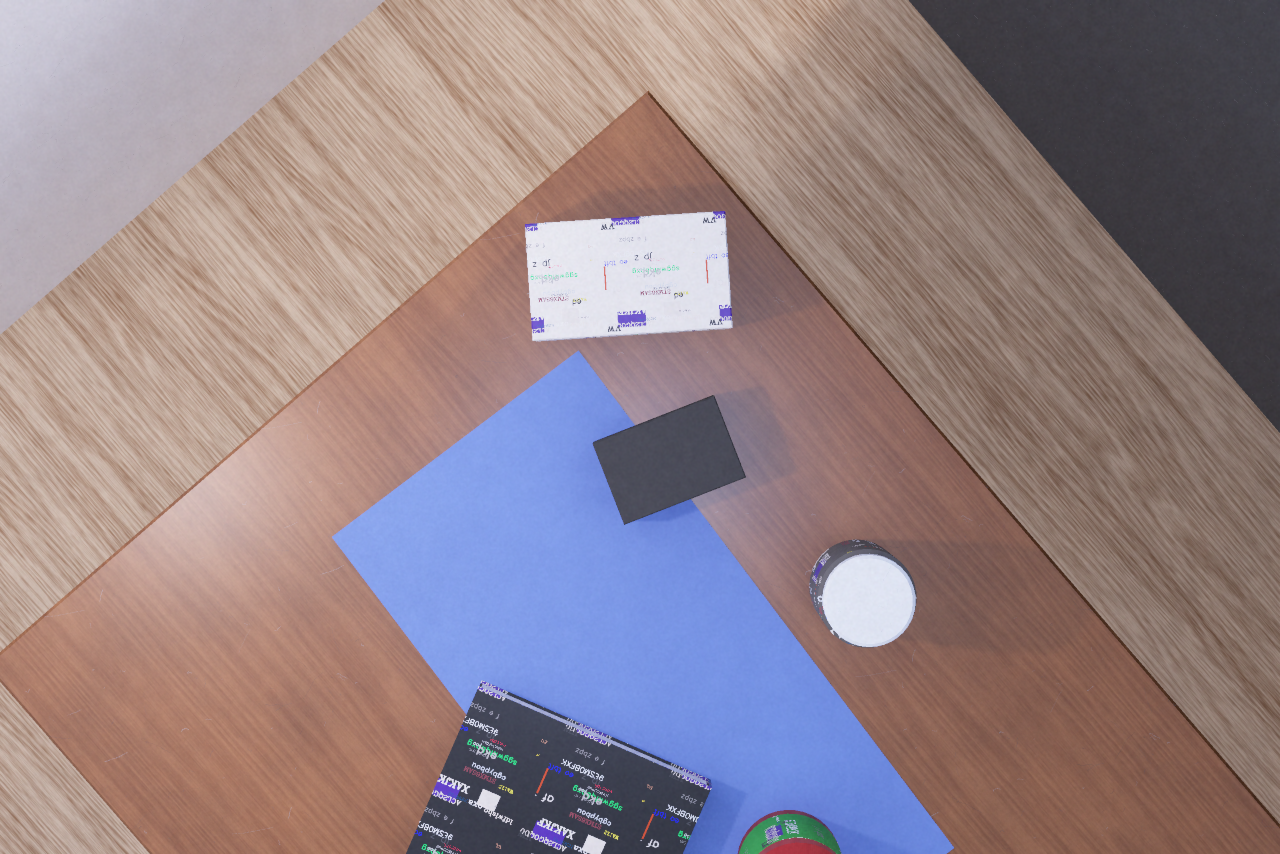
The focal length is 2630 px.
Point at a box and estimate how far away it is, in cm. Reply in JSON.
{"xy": [628, 276], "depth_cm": 162.9}
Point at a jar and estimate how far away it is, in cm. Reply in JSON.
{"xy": [862, 593], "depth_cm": 159.5}
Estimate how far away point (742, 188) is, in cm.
251.8
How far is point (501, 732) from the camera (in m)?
1.68
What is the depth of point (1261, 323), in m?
2.22
